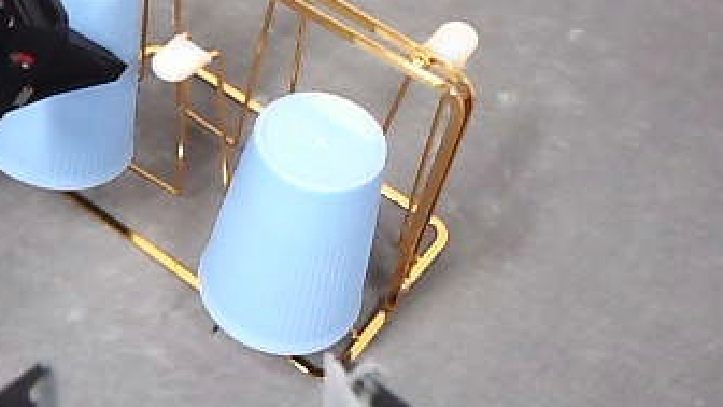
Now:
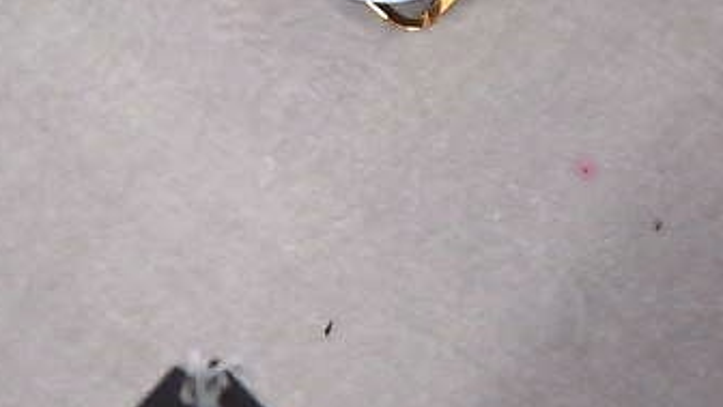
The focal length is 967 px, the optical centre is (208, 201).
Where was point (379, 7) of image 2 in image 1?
[297, 361]
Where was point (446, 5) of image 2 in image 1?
[354, 356]
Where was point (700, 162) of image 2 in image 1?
out of view
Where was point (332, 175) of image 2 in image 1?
out of view
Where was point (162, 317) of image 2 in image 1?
out of view
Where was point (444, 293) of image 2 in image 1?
out of view
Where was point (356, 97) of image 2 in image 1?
out of view
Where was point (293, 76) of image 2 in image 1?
out of view
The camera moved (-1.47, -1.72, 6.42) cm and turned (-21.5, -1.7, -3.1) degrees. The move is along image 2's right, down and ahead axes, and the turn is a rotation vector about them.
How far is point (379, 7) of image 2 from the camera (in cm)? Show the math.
Same point in image 1: (297, 361)
Lens distortion: small
Without the rotation = (297, 361) rotated by (21.5, 1.7, 3.1) degrees = (328, -1)
Shift in x = 328 - 379 = -51 px
Pixels from centre = 328 - 208 = 120 px
Depth = (focal length · move right - pixels from centre · move ahead) / shift = (967 · (-1.47) - 120 · 6.42) / (-51) = (-1421.49 - 770.4) / (-51) = -2191.89 / (-51) = 43.0 cm
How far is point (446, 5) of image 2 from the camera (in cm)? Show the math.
Same point in image 1: (354, 356)
Lens distortion: small
Without the rotation = (354, 356) rotated by (21.5, 1.7, 3.1) degrees = (387, -3)
Shift in x = 387 - 446 = -59 px
Pixels from centre = 387 - 208 = 179 px
Depth = (focal length · move right - pixels from centre · move ahead) / shift = (967 · (-1.47) - 179 · 6.42) / (-59) = (-1421.49 - 1149.18) / (-59) = -2570.67 / (-59) = 43.6 cm
